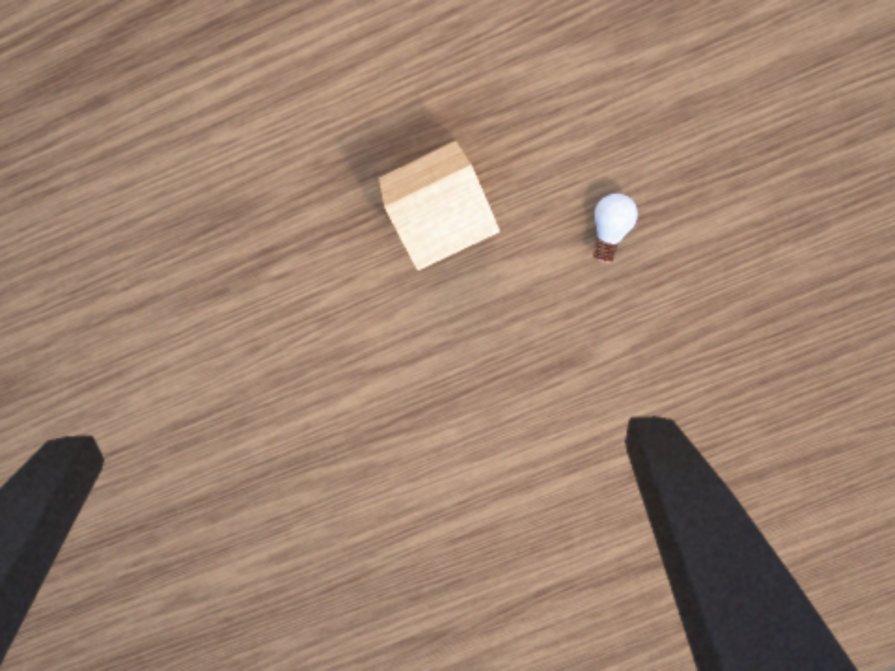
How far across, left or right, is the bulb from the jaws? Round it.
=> right: 11cm
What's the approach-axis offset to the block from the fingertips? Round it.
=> approx. 20cm
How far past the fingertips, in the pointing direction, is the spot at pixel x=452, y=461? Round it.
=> approx. 22cm
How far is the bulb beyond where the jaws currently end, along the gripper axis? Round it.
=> approx. 23cm
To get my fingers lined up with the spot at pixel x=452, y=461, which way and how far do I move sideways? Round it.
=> right: 2cm
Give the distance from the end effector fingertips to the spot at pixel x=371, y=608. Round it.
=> approx. 44cm
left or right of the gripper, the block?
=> right
